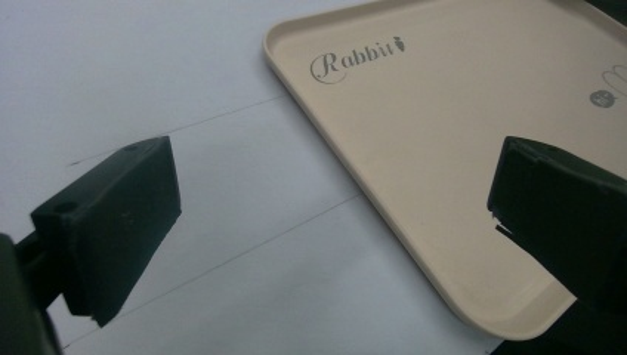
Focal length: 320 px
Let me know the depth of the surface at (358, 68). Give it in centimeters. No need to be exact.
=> Roughly 26cm from the viewpoint.
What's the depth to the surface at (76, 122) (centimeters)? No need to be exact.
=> Looks like 20cm.
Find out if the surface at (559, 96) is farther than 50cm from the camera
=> No.
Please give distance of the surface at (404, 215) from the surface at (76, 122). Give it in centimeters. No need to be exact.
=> I'd say 21cm.
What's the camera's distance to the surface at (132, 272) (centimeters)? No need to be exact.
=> Approximately 7cm.
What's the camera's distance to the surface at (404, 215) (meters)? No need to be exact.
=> 0.20m from the camera.
